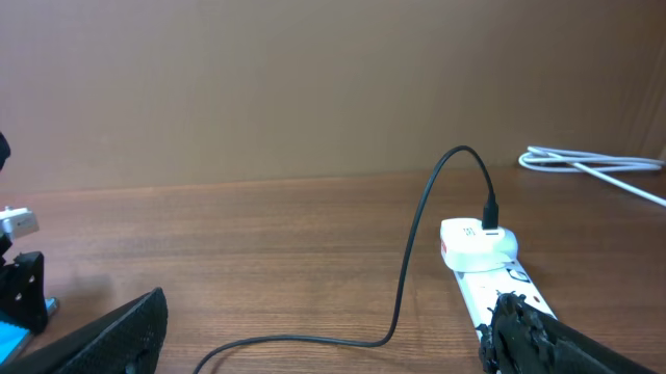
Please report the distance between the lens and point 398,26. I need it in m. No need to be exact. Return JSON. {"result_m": 0.52}
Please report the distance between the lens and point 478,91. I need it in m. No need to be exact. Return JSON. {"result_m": 0.56}
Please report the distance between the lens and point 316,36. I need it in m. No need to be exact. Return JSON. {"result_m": 0.53}
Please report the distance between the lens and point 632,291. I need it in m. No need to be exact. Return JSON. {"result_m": 0.32}
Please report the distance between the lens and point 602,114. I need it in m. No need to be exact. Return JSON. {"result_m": 0.57}
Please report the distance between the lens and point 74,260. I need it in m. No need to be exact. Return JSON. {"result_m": 0.45}
